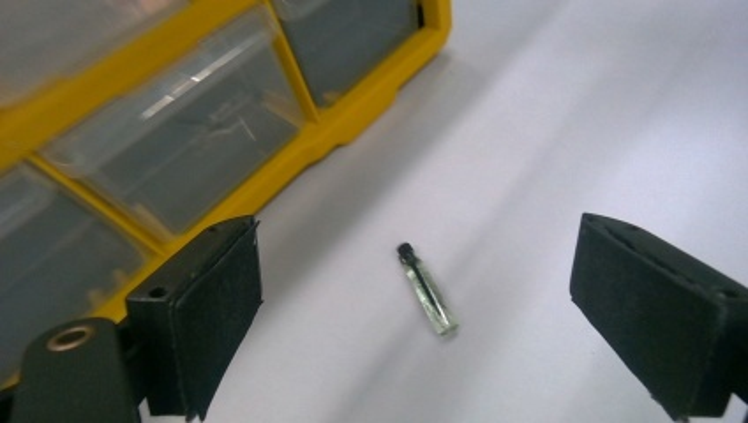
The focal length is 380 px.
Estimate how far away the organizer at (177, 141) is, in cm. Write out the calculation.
Physical span ≈ 11.0 cm
Edge pixels: (104, 195), (283, 76)
Apparent span = √((283 − 104)² + (195 − 76)²) = 215 px
Depth = focal length × physical span ÷ apparent span = 380 × 11.0 ÷ 215 = 19.4 cm
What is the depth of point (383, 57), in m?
0.28
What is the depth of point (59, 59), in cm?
14.5
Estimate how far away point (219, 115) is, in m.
0.20
